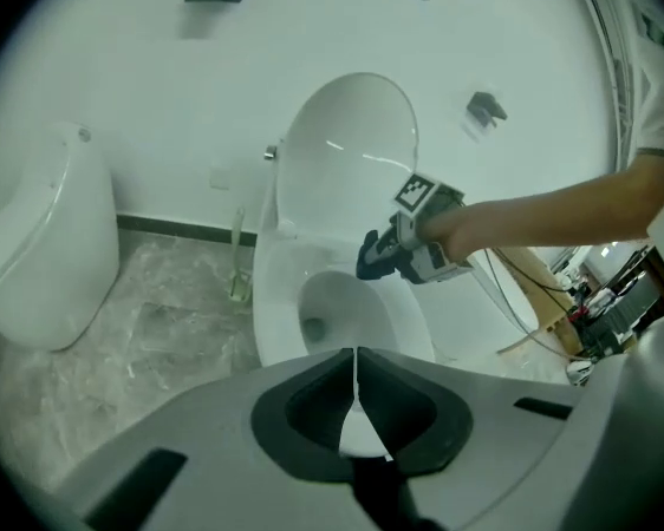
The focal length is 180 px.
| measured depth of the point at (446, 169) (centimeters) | 73.7 |
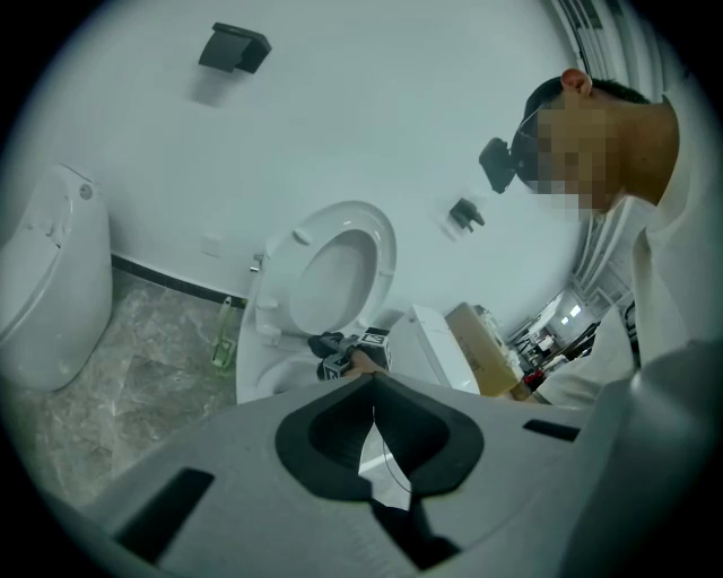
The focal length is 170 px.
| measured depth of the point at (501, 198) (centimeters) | 77.7 |
